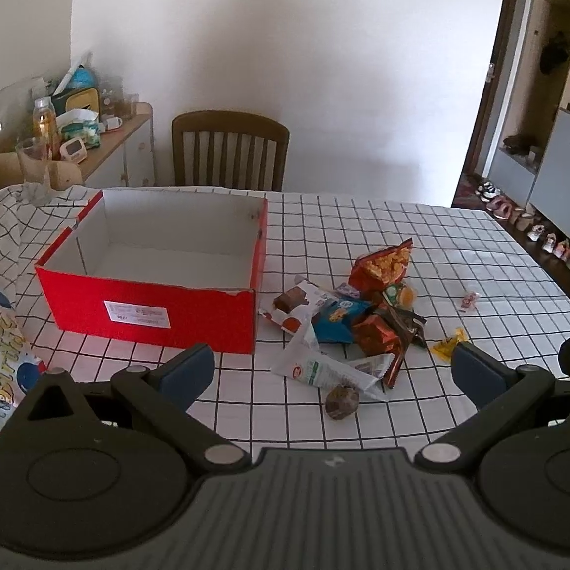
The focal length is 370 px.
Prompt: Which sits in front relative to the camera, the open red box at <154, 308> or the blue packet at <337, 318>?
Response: open red box

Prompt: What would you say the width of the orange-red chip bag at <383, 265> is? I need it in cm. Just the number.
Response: 4.9

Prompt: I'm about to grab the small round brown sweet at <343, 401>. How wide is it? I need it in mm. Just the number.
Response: 36

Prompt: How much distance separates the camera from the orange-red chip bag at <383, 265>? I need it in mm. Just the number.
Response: 505

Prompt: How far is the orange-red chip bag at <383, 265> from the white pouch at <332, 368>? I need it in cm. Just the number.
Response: 17.4

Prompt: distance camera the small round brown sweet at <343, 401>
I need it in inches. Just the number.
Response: 14.2

